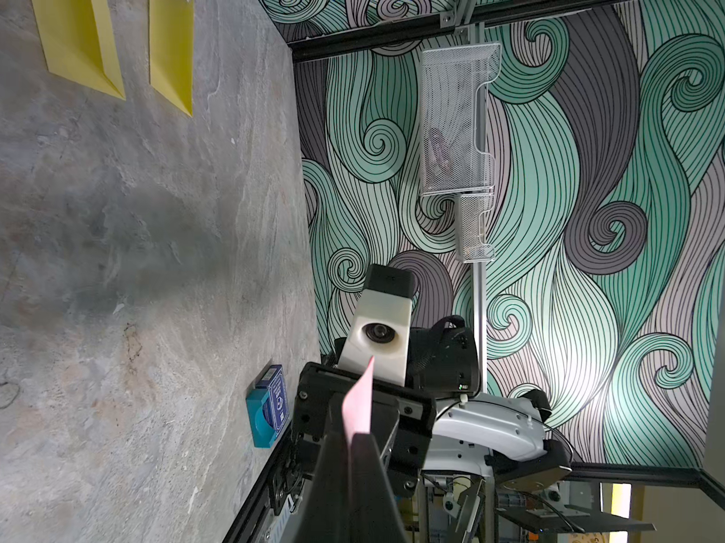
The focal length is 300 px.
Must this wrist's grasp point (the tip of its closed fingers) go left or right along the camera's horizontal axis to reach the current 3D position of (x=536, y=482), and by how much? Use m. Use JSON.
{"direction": "right", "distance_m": 0.243}

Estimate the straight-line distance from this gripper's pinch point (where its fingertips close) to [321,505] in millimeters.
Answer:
31

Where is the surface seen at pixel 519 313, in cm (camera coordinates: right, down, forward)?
(39.6, 10.0, 79.0)

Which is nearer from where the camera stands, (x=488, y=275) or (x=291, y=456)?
(x=291, y=456)

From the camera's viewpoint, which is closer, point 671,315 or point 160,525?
point 160,525

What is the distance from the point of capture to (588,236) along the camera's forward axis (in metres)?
0.74

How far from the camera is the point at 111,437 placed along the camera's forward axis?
222 millimetres

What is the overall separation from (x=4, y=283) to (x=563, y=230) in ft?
2.96

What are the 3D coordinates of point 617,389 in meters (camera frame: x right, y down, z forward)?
(0.634, 0.275, 0.784)

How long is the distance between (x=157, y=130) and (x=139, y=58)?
58mm

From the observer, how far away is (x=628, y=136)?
0.70 m

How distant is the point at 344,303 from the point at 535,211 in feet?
1.71

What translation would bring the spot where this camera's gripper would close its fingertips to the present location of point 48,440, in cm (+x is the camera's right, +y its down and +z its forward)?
(-19.6, 4.8, 8.7)

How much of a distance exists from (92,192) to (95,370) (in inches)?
4.92

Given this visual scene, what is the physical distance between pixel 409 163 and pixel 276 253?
41.0cm

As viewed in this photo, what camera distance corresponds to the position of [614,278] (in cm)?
74.7

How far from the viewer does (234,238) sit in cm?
41.5

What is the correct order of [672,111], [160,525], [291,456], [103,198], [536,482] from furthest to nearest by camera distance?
[672,111], [291,456], [536,482], [160,525], [103,198]

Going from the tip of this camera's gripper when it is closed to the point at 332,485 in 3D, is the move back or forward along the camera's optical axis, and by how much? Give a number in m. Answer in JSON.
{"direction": "back", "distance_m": 0.024}

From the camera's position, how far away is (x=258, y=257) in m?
0.48

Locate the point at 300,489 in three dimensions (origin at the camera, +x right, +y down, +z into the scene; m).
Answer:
(-0.113, 0.367, 0.535)

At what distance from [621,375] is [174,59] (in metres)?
1.05

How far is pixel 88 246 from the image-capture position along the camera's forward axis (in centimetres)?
21.5

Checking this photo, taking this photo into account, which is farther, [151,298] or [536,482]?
[536,482]

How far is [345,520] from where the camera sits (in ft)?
0.22

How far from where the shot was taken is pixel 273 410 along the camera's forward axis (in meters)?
0.45

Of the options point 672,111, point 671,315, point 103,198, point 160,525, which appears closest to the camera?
point 103,198
